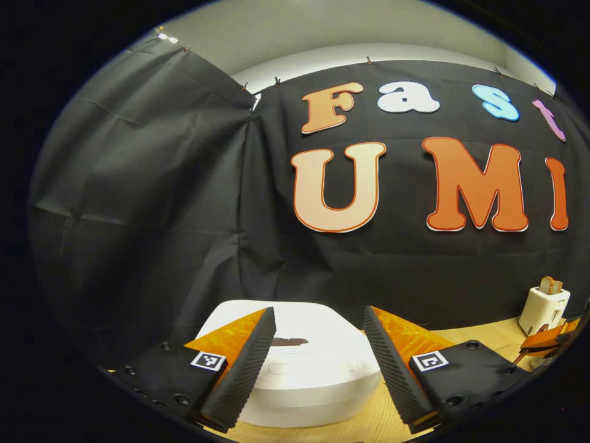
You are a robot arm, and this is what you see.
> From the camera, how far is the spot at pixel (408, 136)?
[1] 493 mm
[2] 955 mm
[1]
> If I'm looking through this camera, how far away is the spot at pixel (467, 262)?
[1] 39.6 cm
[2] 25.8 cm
[1]
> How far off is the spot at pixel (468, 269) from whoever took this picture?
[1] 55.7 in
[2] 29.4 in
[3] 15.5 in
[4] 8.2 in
[3]
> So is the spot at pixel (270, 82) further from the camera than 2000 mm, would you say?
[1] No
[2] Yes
[1]
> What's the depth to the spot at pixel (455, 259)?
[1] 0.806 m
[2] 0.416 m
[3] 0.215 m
[2]
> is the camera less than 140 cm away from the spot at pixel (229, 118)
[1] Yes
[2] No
[1]
